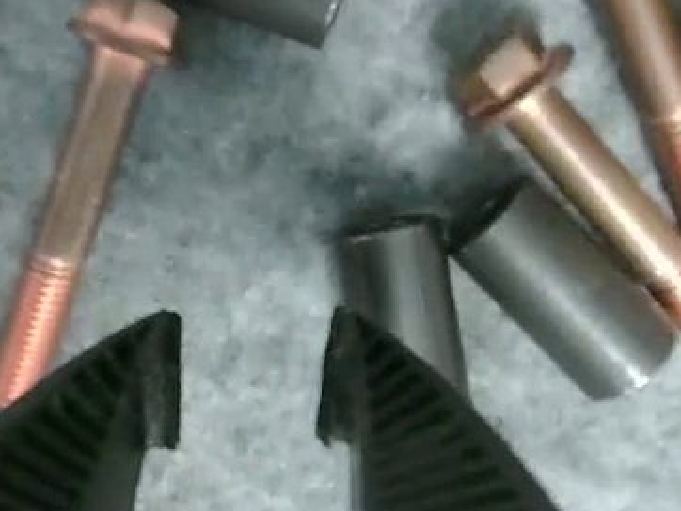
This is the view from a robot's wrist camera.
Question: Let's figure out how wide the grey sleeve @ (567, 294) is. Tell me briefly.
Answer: Roughly 1.8 cm.

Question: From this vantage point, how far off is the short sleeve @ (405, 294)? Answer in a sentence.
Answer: The short sleeve @ (405, 294) sits about 13.2 cm away.

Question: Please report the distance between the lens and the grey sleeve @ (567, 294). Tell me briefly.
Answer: 12.9 cm or so.

